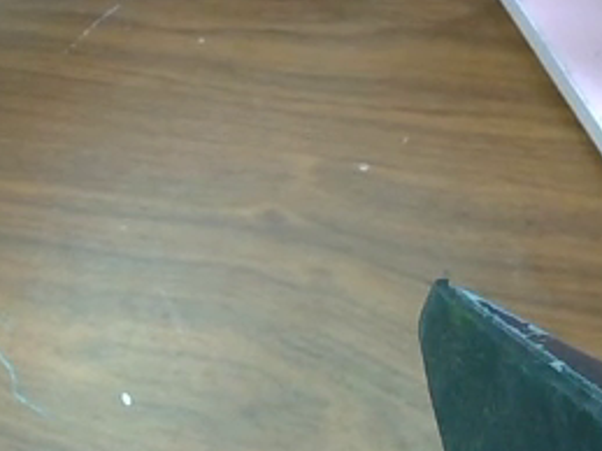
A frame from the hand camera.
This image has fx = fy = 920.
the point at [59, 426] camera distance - 37.5 centimeters
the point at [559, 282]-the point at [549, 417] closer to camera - the point at [549, 417]
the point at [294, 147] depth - 40.9 centimeters
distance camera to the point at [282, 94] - 42.1 centimeters
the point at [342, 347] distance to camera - 37.1 centimeters
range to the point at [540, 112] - 39.8 centimeters
